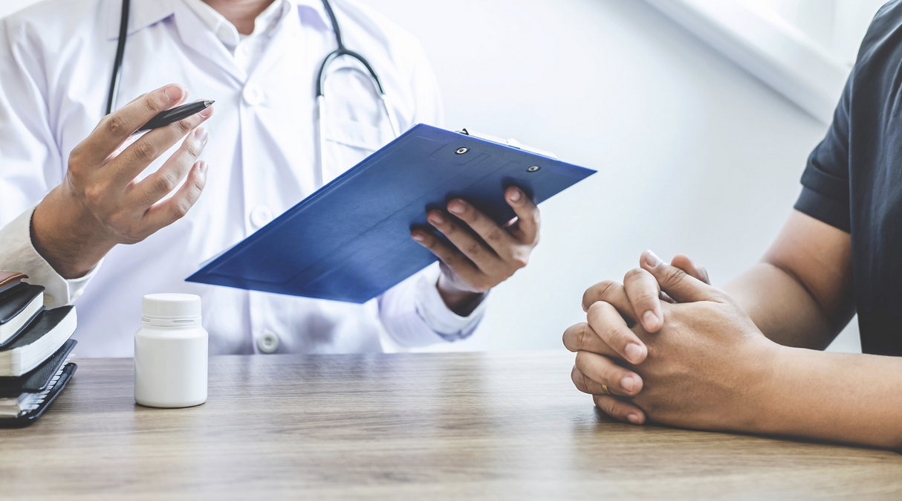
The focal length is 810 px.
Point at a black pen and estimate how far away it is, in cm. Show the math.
Pixel: (173, 116)
Endpoints: (131, 133), (214, 101)
Size in the image = sqrt((214 - 131)^2 + (133 - 101)^2) = 89 px
True size ≈ 6.5 cm
Distance from the camera = focal length * true size / size in the image = 810 * 6.5 / 89 = 59.2 cm
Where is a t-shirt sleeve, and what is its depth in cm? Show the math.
Pixel: (830, 171)
Endpoints: (822, 221), (854, 70)
Size in the image = sqrt((854 - 822)^2 + (221 - 70)^2) = 154 px
True size ≈ 15.0 cm
Distance from the camera = focal length * true size / size in the image = 810 * 15.0 / 154 = 78.9 cm
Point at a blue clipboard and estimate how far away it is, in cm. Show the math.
Pixel: (384, 215)
Endpoints: (189, 280), (594, 172)
Size in the image = sqrt((594 - 189)^2 + (280 - 172)^2) = 419 px
True size ≈ 35.7 cm
Distance from the camera = focal length * true size / size in the image = 810 * 35.7 / 419 = 69.0 cm
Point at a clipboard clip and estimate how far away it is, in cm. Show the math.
Pixel: (508, 143)
Endpoints: (456, 131), (556, 156)
Size in the image = sqrt((556 - 456)^2 + (156 - 131)^2) = 103 px
True size ≈ 8.2 cm
Distance from the camera = focal length * true size / size in the image = 810 * 8.2 / 103 = 64.5 cm
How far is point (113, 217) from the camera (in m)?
0.636
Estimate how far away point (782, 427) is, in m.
0.548
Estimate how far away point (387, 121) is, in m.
1.002
